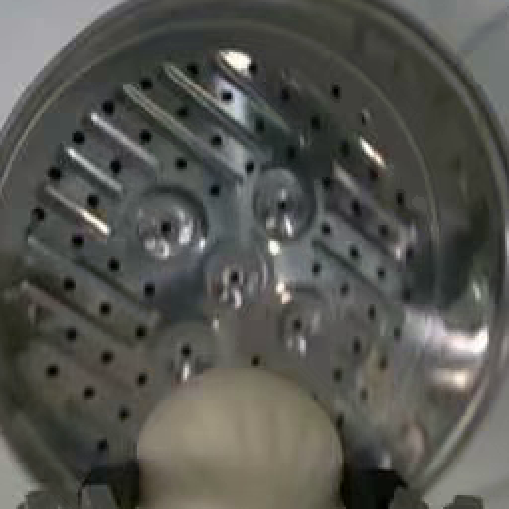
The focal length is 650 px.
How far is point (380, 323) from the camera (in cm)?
41.5
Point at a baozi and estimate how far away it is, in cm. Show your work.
Location: (241, 452)
Edge pixels: (138, 452), (343, 455)
Size in the image = √((343 − 138)² + (455 − 452)²) = 205 px
Real size ≈ 7.1 cm
Depth = focal length × real size / size in the image = 650 × 7.1 / 205 = 22.5 cm
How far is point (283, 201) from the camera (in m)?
0.387
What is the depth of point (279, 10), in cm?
33.6
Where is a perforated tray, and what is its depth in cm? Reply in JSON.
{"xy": [233, 255], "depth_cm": 38.2}
